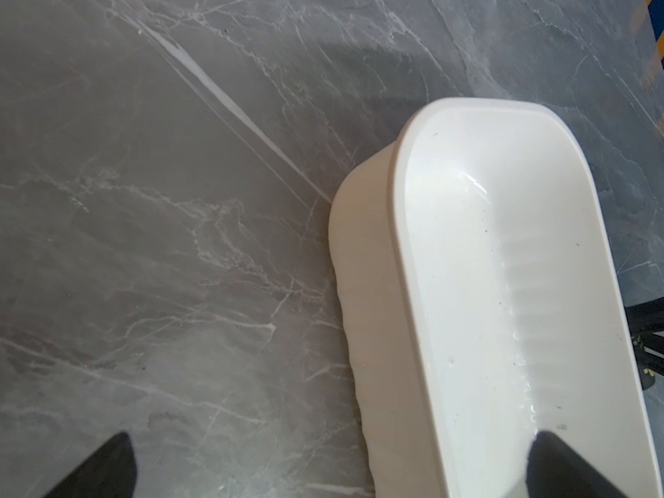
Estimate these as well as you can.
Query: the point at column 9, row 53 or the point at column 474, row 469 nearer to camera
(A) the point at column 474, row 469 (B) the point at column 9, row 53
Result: B
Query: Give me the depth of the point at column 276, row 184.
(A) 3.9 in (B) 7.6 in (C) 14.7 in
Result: B
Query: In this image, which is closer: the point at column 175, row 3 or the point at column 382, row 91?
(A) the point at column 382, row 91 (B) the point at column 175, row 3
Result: B
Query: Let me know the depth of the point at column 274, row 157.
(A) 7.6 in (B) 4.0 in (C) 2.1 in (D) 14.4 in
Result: A
